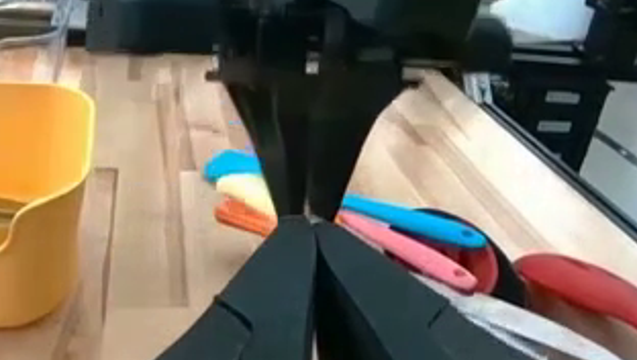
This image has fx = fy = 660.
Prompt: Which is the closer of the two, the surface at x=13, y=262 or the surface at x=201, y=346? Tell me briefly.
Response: The surface at x=201, y=346 is closer.

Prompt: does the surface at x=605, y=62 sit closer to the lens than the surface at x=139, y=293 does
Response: nope

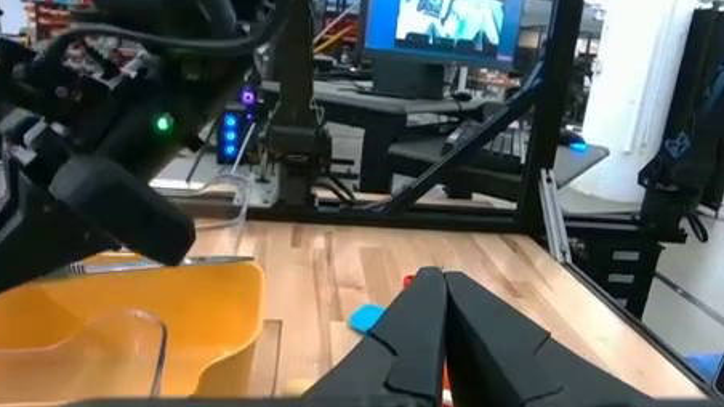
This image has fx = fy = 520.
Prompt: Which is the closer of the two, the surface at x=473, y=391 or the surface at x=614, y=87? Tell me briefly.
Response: The surface at x=473, y=391 is closer.

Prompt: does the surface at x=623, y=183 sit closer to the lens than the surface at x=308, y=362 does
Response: nope

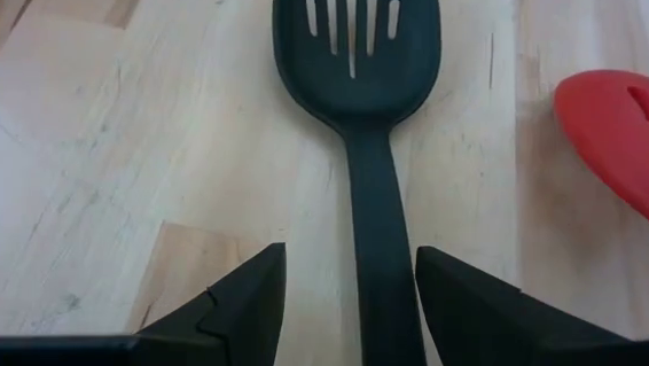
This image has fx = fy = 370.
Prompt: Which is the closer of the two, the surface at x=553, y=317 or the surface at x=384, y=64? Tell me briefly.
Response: The surface at x=553, y=317 is closer.

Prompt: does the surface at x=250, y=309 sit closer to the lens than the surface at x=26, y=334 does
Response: yep

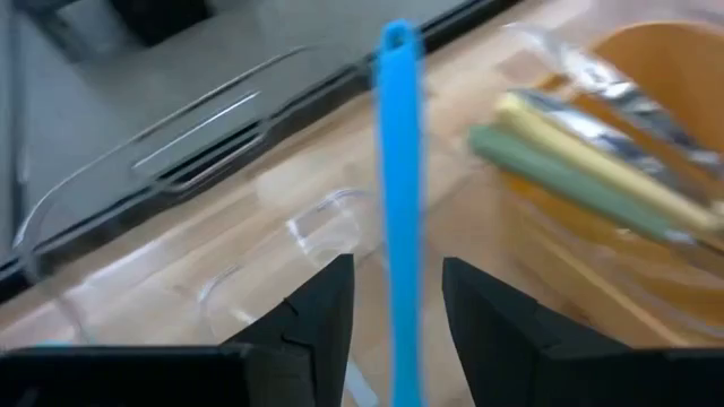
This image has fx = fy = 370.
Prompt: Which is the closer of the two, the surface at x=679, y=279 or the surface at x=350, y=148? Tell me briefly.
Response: The surface at x=679, y=279 is closer.

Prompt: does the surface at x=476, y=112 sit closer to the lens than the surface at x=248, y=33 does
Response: yep

